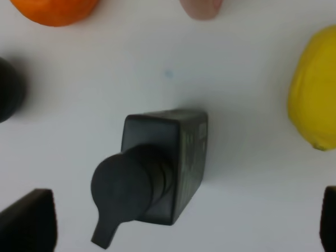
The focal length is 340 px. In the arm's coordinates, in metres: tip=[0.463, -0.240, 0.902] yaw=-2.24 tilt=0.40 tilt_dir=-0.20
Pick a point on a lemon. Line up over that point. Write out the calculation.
Lemon: at (327, 92)
Going straight down, the gripper lands at: (222, 147)
Error right in the picture ≈ 0.071 m
Error up in the picture ≈ 0.044 m
Picture right, in the arm's axes = (cos(yaw), sin(yaw)) = (cos(-2.24), sin(-2.24)) = (-0.620, -0.784)
Picture up, in the arm's axes = (-sin(yaw), cos(yaw)) = (0.784, -0.620)
Move = error right × picture right + error up × picture up = 0.071 × (-0.620, -0.784) + 0.044 × (0.784, -0.620) = (-0.010, -0.083) m
New position = tip + move = (0.463, -0.240) + (-0.010, -0.083) = (0.453, -0.323) m
Distance to move = √((-0.010)² + (-0.083)²) = 0.084 m
Lined up to begin with (within 0.02 m)? 0.084 ≥ 0.02, so no
